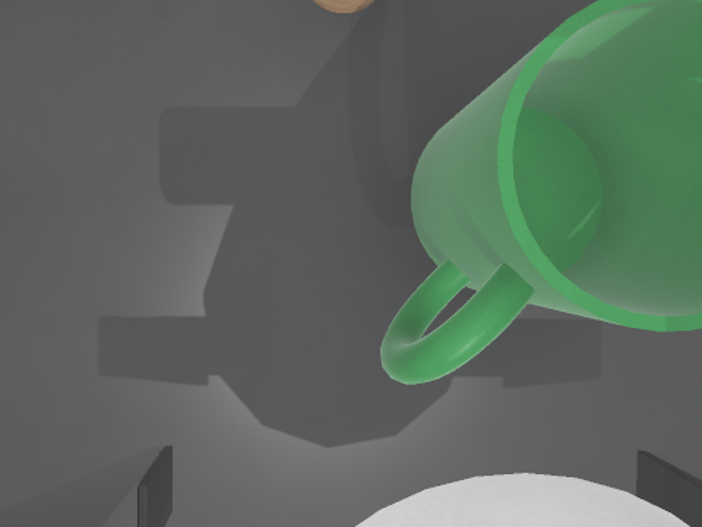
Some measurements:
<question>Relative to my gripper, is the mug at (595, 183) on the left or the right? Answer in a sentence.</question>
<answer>Aligning the TCP with the mug at (595, 183) requires a shift to the right.</answer>
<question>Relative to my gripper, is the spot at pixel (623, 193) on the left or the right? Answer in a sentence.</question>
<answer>Aligning the TCP with the spot at pixel (623, 193) requires a shift to the right.</answer>
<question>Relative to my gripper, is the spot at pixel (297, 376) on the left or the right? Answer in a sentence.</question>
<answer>Aligning the TCP with the spot at pixel (297, 376) requires a shift to the left.</answer>
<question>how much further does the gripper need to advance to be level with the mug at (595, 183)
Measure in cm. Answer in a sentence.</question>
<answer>Measured along the approach axis, the fingertips are short of the mug at (595, 183) by 9.4 cm.</answer>
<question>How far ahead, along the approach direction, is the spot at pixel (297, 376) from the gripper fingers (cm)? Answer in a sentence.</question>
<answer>Along the gripper's pointing direction, the spot at pixel (297, 376) lies ahead of the fingertips by 9.7 cm.</answer>
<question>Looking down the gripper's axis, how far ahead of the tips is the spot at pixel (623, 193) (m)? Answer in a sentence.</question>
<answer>Along the gripper's pointing direction, the spot at pixel (623, 193) lies ahead of the fingertips by 0.078 m.</answer>
